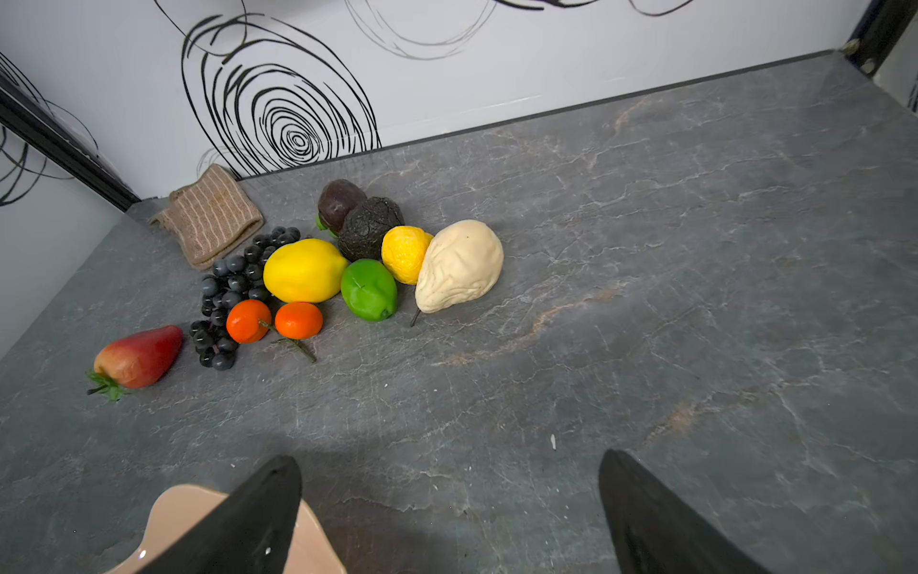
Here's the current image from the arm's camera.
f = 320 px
the lemon at pixel (x=304, y=268) L-R distance from jaws (millimetres; use signs: + is left): +140
remaining gripper advance to the lemon at pixel (x=304, y=268) (millimetres): 232
